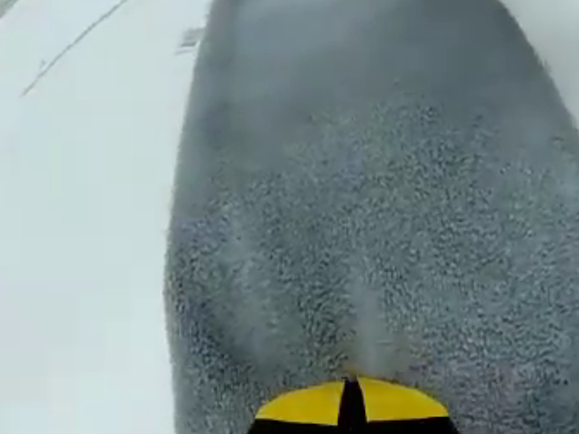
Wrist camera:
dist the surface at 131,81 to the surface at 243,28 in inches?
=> 3.6
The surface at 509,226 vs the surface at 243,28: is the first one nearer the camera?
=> Yep
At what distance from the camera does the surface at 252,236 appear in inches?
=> 5.5
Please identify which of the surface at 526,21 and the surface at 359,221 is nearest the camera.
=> surface at 359,221
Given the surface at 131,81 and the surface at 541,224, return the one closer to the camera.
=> surface at 541,224
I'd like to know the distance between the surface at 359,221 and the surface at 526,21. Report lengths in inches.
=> 6.9
